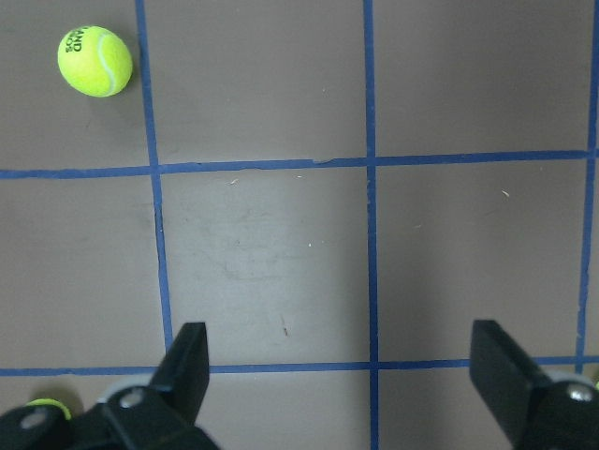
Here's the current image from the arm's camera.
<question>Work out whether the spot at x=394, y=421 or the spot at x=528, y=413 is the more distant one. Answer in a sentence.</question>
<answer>The spot at x=394, y=421, it's more distant.</answer>
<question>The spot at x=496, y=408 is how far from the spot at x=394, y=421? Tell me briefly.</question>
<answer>Somewhere around 44.5 cm.</answer>
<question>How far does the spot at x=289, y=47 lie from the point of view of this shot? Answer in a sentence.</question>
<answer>That's 46.4 cm.</answer>
